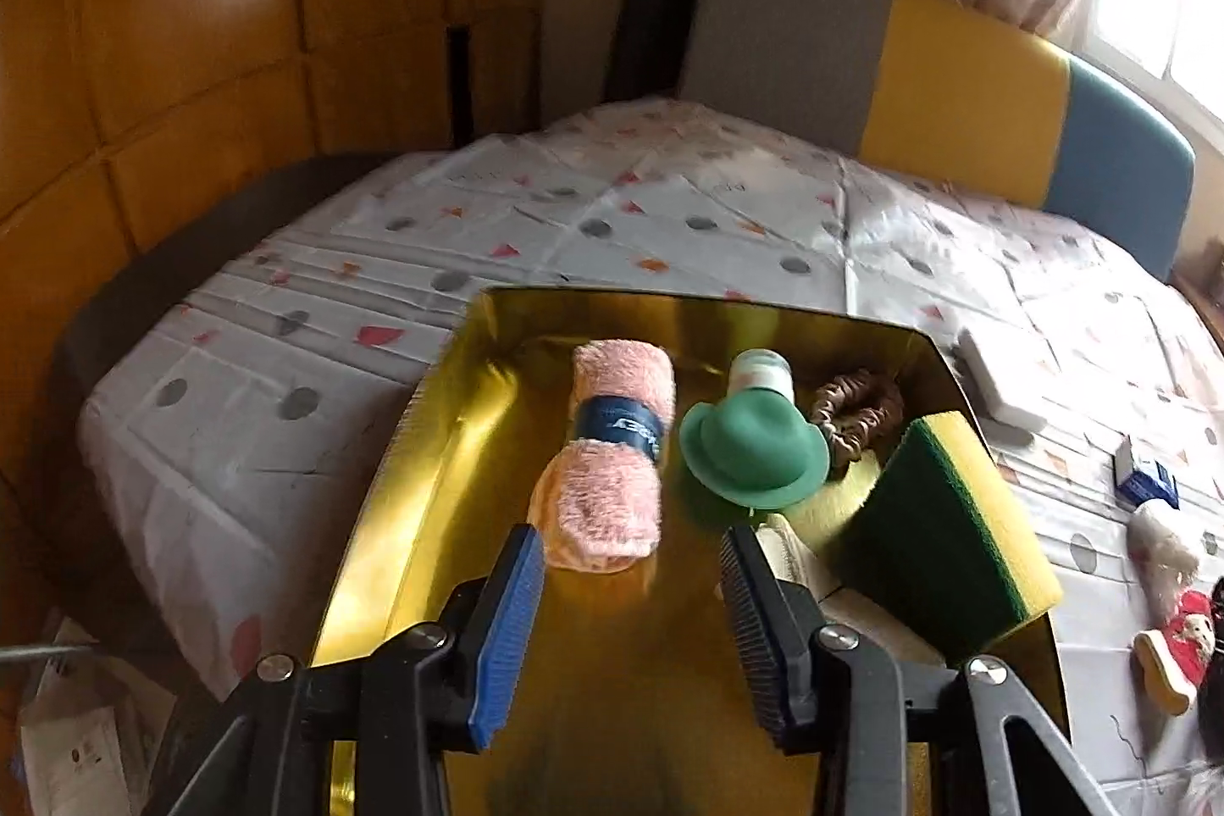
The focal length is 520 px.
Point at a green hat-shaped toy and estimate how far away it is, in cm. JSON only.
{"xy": [752, 447], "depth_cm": 23.4}
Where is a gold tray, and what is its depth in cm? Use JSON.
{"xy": [630, 776], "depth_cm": 16.1}
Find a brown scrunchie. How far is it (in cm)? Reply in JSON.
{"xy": [855, 408], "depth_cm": 29.0}
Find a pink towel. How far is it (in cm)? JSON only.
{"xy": [597, 496], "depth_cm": 21.0}
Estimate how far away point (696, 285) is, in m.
0.392
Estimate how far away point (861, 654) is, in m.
0.068
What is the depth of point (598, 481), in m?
0.214
